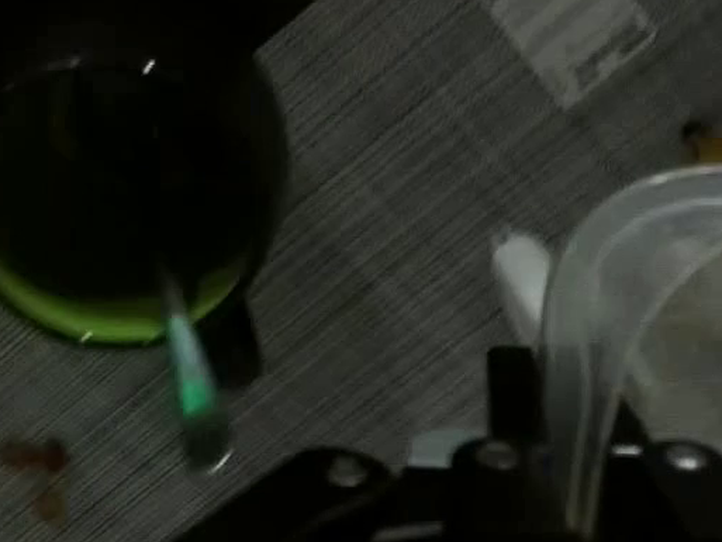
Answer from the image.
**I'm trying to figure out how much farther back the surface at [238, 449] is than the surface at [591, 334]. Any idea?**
Roughly 29.8 centimeters farther from the camera.

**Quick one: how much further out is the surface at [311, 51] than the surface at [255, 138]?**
8.4 centimeters more distance.

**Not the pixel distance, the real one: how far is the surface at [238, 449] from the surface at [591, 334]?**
It comes to 32.0 centimeters.

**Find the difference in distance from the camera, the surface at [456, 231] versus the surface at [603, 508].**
Something like 28.6 centimeters.

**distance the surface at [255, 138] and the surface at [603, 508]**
Around 18.8 centimeters, point to point.

